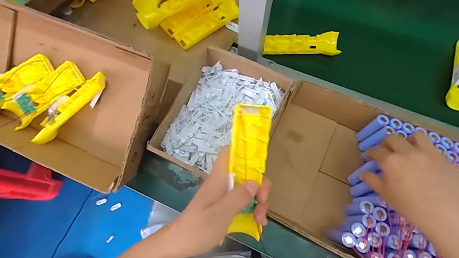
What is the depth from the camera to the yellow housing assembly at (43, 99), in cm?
40.9
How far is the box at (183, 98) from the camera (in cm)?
39.6
